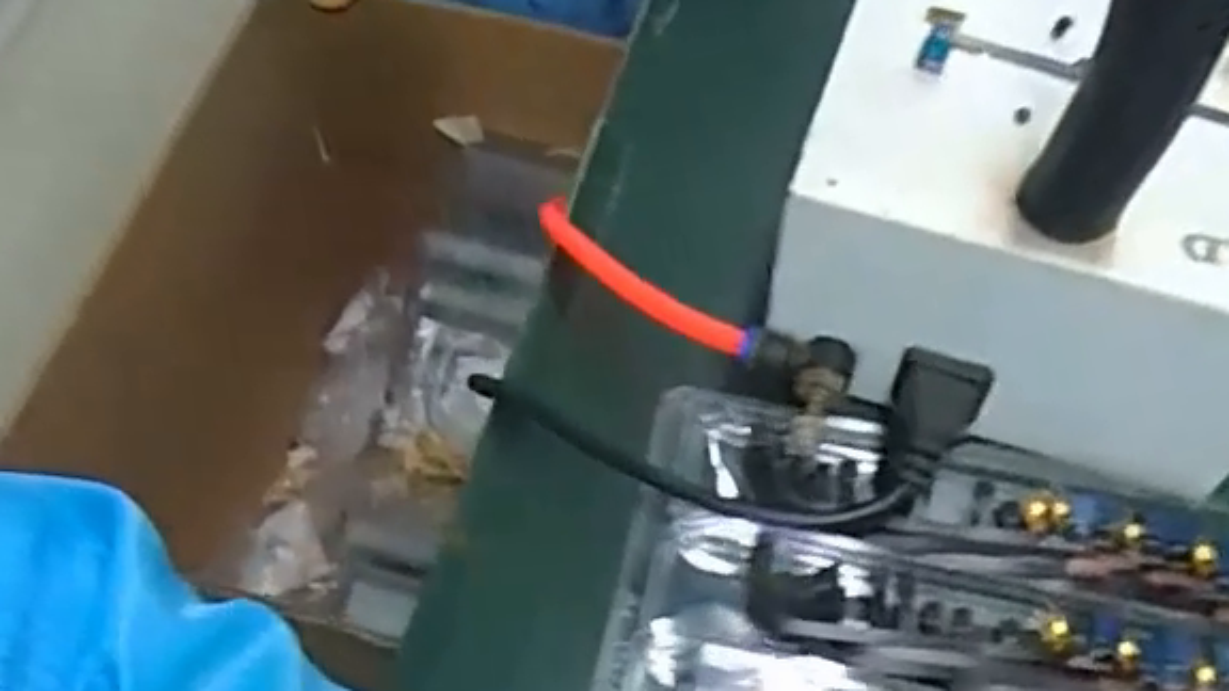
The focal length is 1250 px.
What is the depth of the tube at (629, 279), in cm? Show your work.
Edge pixels: (538, 207), (743, 355)
Real span ≈ 9.1 cm
Apparent span = sqrt((743 - 538)^2 + (355 - 207)^2) = 253 px
Depth = focal length * real span / apparent span = 1250 * 9.1 / 253 = 45.0 cm
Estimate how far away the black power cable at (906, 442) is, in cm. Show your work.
Edge pixels: (501, 406), (993, 376)
Real span ≈ 16.3 cm
Apparent span = sqrt((993 - 501)^2 + (406 - 376)^2) = 493 px
Depth = focal length * real span / apparent span = 1250 * 16.3 / 493 = 41.3 cm
